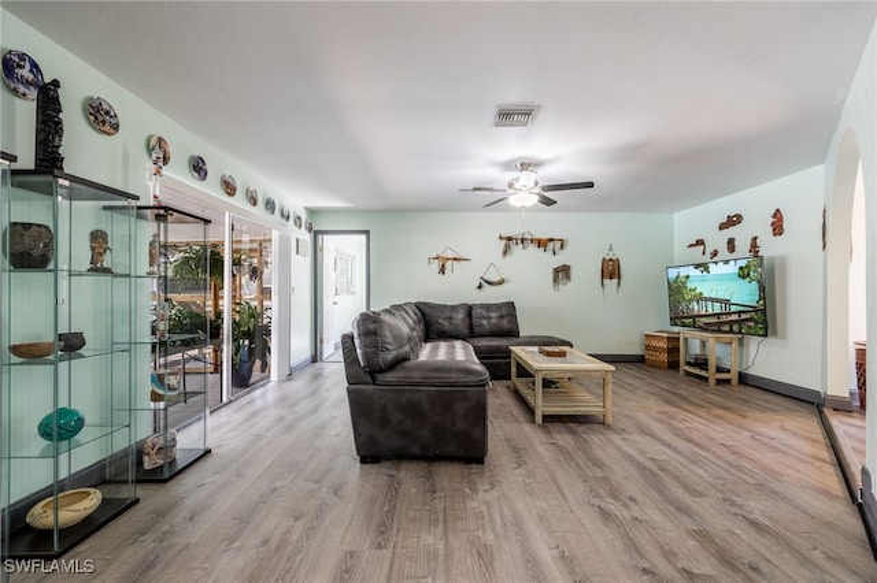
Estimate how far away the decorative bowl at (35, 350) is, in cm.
169.8
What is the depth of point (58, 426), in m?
1.746
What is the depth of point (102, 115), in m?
2.203
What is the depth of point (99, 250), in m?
2.082
